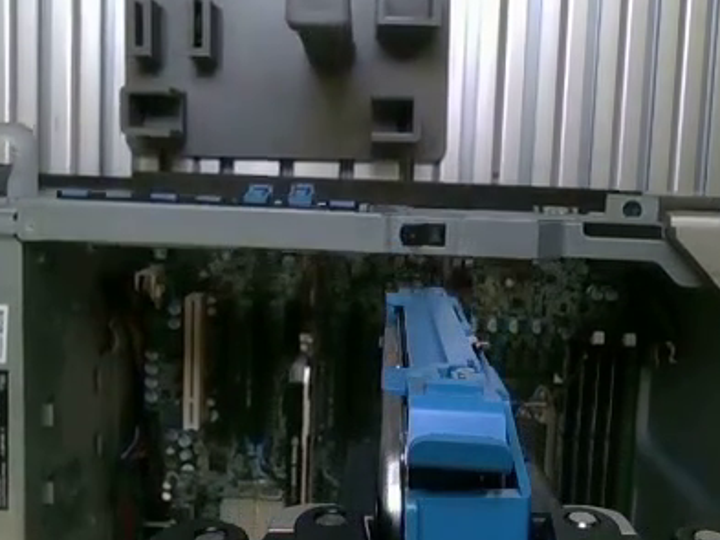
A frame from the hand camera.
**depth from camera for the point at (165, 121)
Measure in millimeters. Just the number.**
455

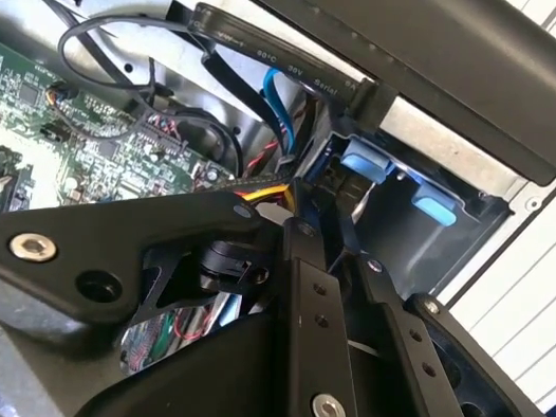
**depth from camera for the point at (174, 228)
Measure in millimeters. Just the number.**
93

